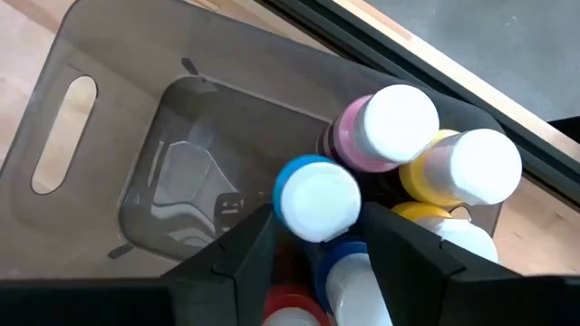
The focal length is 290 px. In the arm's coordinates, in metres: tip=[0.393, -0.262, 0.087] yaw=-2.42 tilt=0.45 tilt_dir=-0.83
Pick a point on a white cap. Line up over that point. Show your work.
White cap: at (317, 199)
Where the gripper would land: (324, 213)
Gap right in the picture ≈ -0.003 m
Gap up in the picture ≈ 0.005 m
Picture right, in the arm's axes = (cos(yaw), sin(yaw)) = (cos(-2.42), sin(-2.42)) = (-0.751, -0.661)
Picture up, in the arm's axes = (-sin(yaw), cos(yaw)) = (0.661, -0.751)
Move = gap right · picture right + gap up · picture up = -0.003 · (-0.751, -0.661) + 0.005 · (0.661, -0.751) = (0.006, -0.002) m
Goal = tip + move = (0.393, -0.262) + (0.006, -0.002) = (0.399, -0.264) m
Length of the move = √(0.006² + (-0.002)²) = 0.006 m
Already lined up (within 0.02 m)? 0.006 < 0.02, so yes
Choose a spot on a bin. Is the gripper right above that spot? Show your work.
Bin: at (101, 119)
Where the gripper would land: (324, 213)
Gap right in the picture ≈ -0.145 m
Gap up in the picture ≈ 0.057 m
Picture right, in the arm's axes = (cos(yaw), sin(yaw)) = (cos(-2.42), sin(-2.42)) = (-0.751, -0.661)
Picture up, in the arm's axes = (-sin(yaw), cos(yaw)) = (0.661, -0.751)
Move = gap right · picture right + gap up · picture up = -0.145 · (-0.751, -0.661) + 0.057 · (0.661, -0.751) = (0.147, 0.053) m
Goal = tip + move = (0.393, -0.262) + (0.147, 0.053) = (0.540, -0.209) m
Length of the move = √(0.147² + 0.053²) = 0.156 m
Lined up (within 0.02 m)? 0.156 ≥ 0.02, so no
